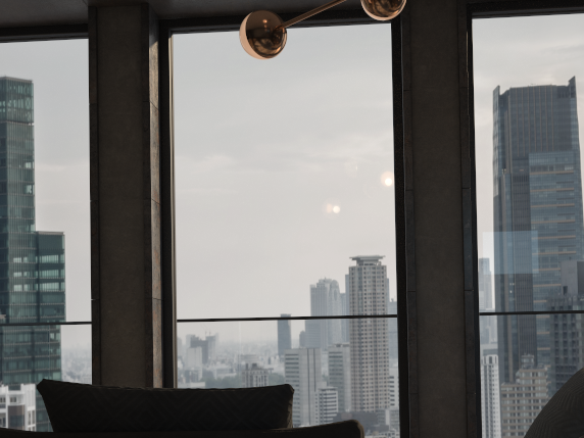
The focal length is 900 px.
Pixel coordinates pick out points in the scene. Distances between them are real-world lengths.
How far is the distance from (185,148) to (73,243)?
0.95 m

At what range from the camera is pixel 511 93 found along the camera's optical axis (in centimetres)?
570

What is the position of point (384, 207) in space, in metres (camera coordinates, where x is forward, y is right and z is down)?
(5.67, 0.58, -0.07)

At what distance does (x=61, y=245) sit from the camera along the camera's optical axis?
587cm

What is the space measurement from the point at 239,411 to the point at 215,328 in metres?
3.95

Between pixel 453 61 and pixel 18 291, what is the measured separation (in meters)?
3.08

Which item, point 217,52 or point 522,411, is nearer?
point 522,411

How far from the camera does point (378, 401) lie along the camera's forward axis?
216 inches

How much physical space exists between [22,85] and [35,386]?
6.42 feet

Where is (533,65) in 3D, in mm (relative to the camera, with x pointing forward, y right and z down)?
(5706, 1495, -939)

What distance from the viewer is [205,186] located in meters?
5.82

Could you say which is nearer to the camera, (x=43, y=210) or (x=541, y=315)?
(x=541, y=315)

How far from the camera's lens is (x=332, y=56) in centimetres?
586

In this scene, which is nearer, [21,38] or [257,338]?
[257,338]

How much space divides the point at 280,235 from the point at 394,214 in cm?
73

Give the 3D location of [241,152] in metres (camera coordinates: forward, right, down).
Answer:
(5.83, -0.32, -0.41)

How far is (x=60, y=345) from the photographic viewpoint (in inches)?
227

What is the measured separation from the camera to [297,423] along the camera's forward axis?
18.1 ft

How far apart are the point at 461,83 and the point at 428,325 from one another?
144cm

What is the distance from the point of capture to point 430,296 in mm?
5293

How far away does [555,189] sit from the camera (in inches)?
219
